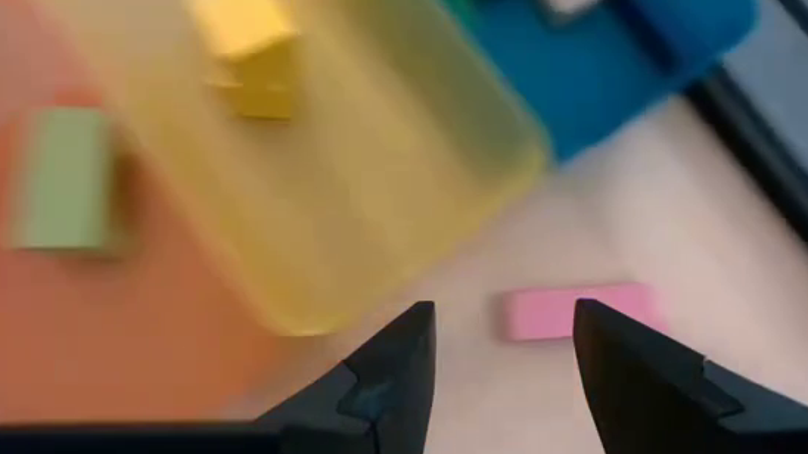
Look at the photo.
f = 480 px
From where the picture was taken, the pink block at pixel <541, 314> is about 9.2 inches away.
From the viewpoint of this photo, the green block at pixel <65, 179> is 7.7 inches away.
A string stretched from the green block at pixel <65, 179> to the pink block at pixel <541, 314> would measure 8.5 inches.
